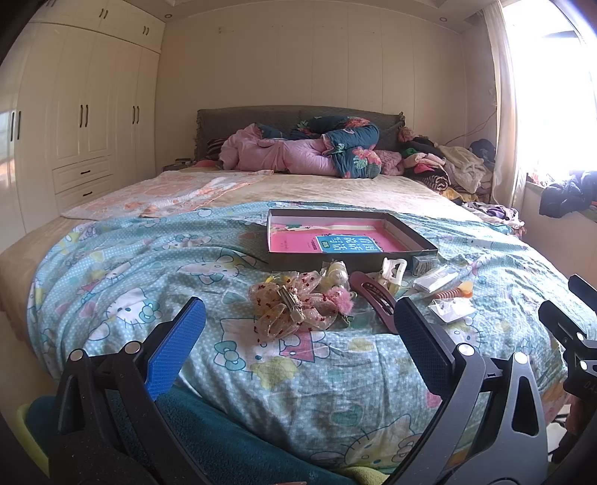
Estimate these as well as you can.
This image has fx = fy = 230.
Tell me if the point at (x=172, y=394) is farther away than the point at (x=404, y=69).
no
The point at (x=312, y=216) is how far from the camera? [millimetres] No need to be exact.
543 mm
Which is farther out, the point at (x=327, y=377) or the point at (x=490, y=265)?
the point at (x=490, y=265)
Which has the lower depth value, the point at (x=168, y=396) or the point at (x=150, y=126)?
the point at (x=168, y=396)
